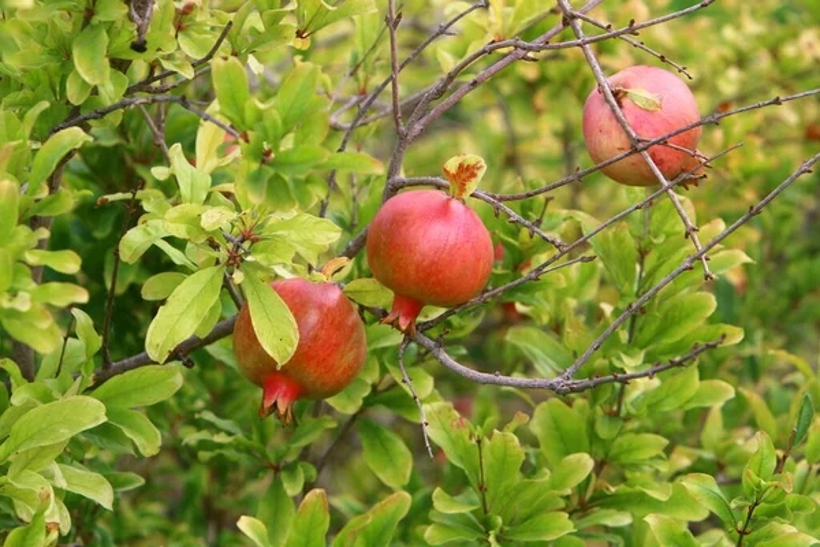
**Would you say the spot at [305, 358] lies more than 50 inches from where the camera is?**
no

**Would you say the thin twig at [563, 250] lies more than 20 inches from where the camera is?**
yes

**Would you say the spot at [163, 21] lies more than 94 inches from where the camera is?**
no

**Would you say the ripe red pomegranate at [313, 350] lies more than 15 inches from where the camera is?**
yes

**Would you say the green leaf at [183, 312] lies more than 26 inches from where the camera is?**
yes

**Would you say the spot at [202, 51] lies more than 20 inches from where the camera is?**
yes

